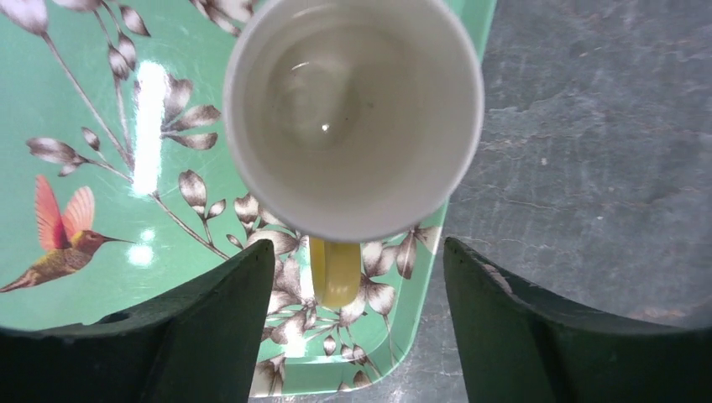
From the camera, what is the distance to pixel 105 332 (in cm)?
6.0

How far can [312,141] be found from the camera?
20.8 centimetres

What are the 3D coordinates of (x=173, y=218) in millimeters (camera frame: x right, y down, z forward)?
(-104, 9, 200)

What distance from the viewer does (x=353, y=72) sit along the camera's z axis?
7.89 inches

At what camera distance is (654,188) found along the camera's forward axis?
0.30 metres

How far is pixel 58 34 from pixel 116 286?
130 mm

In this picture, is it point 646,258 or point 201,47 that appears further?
point 646,258

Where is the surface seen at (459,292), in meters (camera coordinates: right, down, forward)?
(0.033, 0.031, 0.124)

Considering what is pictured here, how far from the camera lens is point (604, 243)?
0.30 metres

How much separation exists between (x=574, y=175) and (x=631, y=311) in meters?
0.17

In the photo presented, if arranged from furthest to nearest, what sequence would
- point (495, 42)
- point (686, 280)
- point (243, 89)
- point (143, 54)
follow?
point (686, 280) > point (495, 42) > point (143, 54) > point (243, 89)

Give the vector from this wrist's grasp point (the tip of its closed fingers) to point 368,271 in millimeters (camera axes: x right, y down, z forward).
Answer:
(6, 27, 93)

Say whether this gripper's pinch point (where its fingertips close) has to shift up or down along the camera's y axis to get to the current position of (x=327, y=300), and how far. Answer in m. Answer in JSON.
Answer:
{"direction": "down", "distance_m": 0.020}

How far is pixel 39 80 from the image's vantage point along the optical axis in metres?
0.17

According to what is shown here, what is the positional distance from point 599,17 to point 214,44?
9.53 inches

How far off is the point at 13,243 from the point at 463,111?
8.89 inches

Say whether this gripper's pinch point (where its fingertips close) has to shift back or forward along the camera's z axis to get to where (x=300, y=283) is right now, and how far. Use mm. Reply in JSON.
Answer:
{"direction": "forward", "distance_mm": 82}

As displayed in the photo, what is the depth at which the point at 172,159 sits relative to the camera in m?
0.19

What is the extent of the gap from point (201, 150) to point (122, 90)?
4.5 centimetres

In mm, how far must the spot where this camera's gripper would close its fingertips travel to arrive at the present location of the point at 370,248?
90

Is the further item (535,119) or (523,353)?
(535,119)

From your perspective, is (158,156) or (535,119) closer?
(158,156)

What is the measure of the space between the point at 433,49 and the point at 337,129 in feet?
0.32

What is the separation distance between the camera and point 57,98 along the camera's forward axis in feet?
0.56

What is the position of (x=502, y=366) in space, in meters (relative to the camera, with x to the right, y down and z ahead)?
(0.034, 0.040, 0.088)

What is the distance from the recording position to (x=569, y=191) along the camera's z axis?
0.899 ft

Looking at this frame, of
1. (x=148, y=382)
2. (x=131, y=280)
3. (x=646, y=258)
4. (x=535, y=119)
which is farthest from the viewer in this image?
(x=646, y=258)
